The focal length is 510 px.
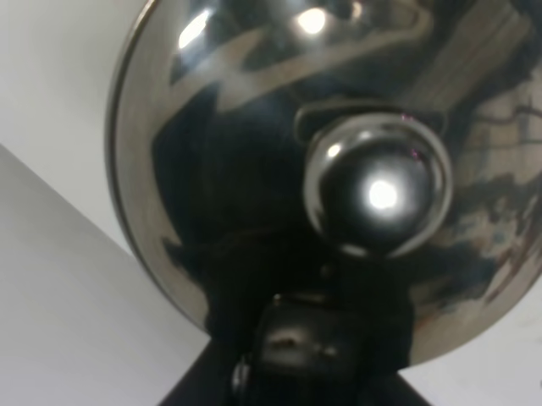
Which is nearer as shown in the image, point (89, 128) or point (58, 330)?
point (89, 128)

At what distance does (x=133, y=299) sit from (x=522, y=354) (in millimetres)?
300

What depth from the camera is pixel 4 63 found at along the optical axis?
11.35 inches

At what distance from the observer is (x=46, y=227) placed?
41.2 cm

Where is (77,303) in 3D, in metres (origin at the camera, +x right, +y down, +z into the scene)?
(-0.160, 0.078, 0.417)

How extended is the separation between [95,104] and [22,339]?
0.203 metres

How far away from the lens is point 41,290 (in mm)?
402

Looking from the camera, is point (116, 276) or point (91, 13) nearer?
point (91, 13)

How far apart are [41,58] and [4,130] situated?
0.265 feet

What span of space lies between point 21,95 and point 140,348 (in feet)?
0.763

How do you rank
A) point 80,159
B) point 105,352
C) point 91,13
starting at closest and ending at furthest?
1. point 91,13
2. point 80,159
3. point 105,352

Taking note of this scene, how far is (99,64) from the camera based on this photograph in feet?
0.864

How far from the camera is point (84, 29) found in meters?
0.251

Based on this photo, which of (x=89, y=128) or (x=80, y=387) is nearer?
(x=89, y=128)

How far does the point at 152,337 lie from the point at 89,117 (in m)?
0.222

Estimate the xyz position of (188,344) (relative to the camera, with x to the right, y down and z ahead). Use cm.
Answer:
(-7.7, 12.2, 45.6)

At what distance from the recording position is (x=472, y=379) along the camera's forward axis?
1.071 feet

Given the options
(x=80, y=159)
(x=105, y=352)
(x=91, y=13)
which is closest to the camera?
(x=91, y=13)

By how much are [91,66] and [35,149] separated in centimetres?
9.7

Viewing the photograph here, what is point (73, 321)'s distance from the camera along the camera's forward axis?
0.411m

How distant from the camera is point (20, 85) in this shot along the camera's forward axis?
0.296 metres

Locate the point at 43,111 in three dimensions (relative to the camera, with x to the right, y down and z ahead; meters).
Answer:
(-0.137, -0.056, 0.305)

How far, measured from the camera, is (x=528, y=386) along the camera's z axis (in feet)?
1.018
